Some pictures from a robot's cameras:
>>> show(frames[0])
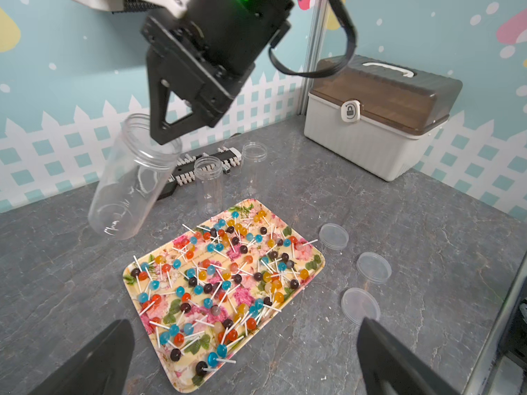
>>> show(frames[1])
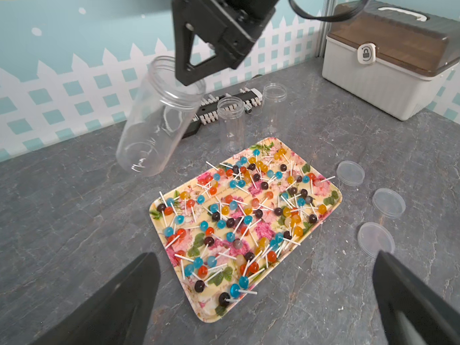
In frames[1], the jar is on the left.
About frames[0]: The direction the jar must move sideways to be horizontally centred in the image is right.
